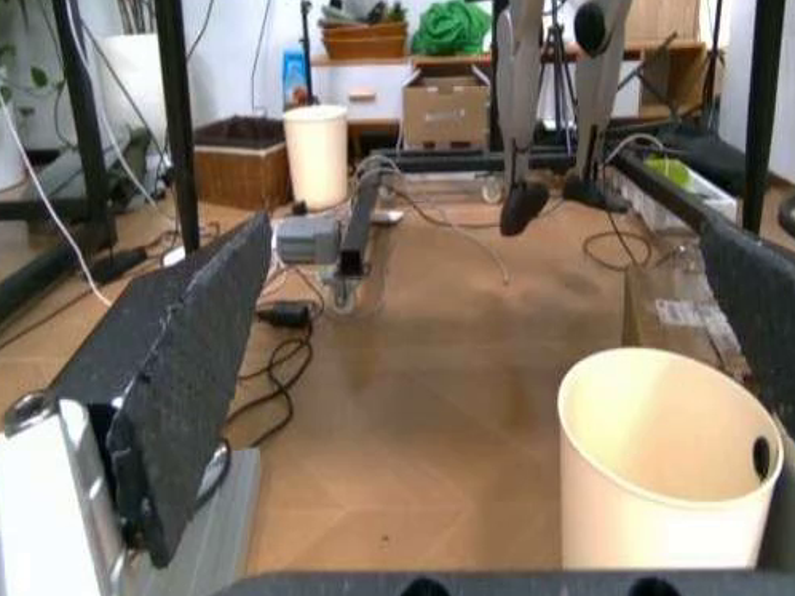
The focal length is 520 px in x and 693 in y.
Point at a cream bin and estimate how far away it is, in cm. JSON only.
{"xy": [666, 478], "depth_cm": 66.1}
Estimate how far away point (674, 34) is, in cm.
241.4
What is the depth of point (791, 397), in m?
0.10
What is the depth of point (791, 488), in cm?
52.6
